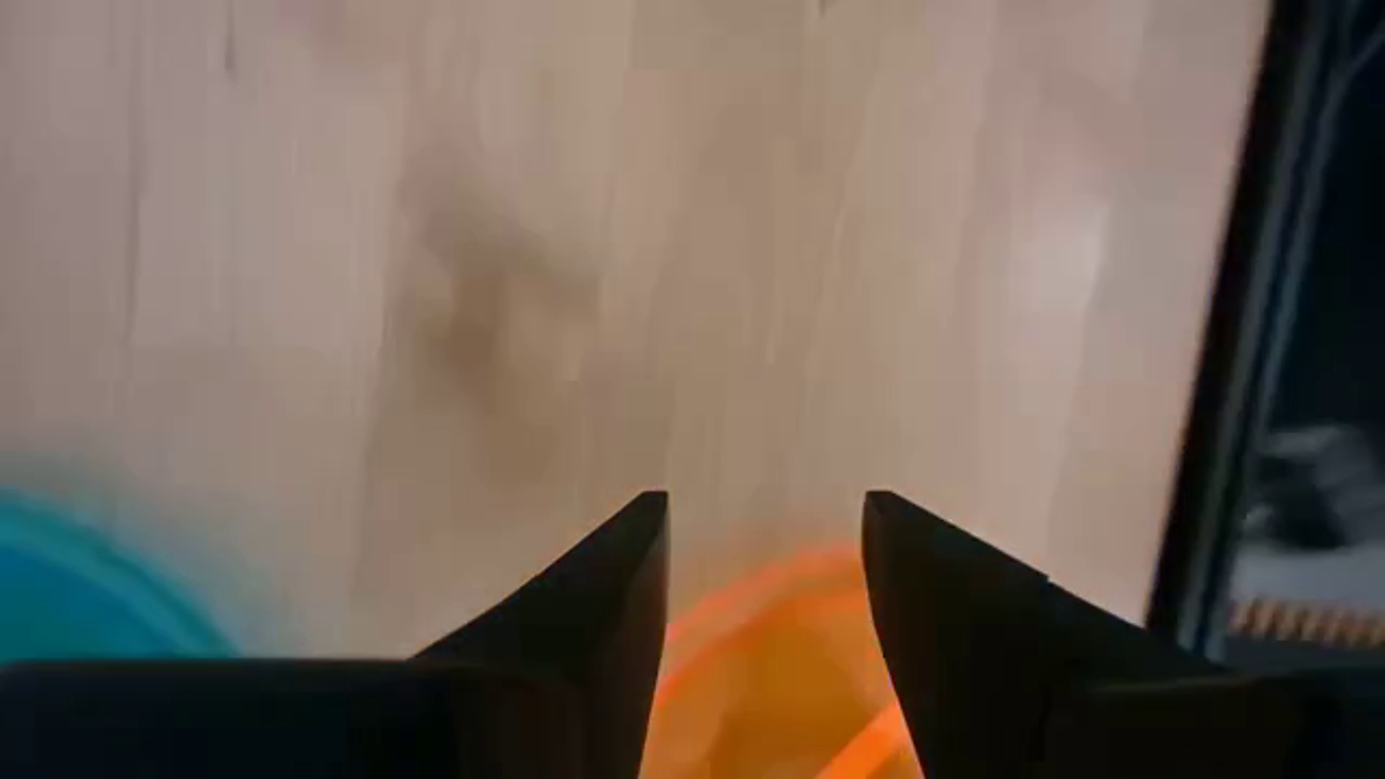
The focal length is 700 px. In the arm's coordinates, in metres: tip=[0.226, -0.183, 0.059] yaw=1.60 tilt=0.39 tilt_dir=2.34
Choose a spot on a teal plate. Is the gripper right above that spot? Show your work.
Teal plate: pixel (87, 596)
Going straight down, the gripper lands at: (661, 450)
Gap right in the image ~ -0.122 m
Gap up in the image ~ -0.024 m
Image right, in the arm's axes = (cos(yaw), sin(yaw)) = (cos(1.60), sin(1.60)) = (-0.029, 1.000)
Image up, in the arm's axes = (-sin(yaw), cos(yaw)) = (-1.000, -0.029)
Move = gap right * image right + gap up * image up = -0.122 * (-0.029, 1.000) + (-0.024) * (-1.000, -0.029) = (0.028, -0.121) m
Goal = tip + move = (0.226, -0.183) + (0.028, -0.121) = (0.254, -0.304) m
Length of the move = sqrt(0.028**2 + (-0.121)**2) = 0.124 m
Lined up (within 0.02 m)? 0.124 >= 0.02, so no
